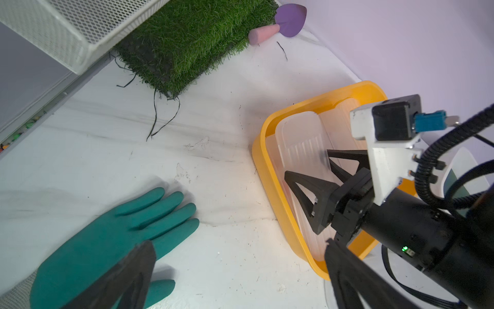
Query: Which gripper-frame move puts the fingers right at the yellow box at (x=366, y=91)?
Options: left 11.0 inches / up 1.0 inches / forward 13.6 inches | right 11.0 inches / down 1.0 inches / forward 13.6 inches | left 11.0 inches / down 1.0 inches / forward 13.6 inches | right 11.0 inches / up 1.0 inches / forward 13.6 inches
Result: right 11.0 inches / up 1.0 inches / forward 13.6 inches
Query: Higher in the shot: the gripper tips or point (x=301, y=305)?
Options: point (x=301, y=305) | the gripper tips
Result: the gripper tips
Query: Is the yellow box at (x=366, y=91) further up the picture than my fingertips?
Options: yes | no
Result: yes
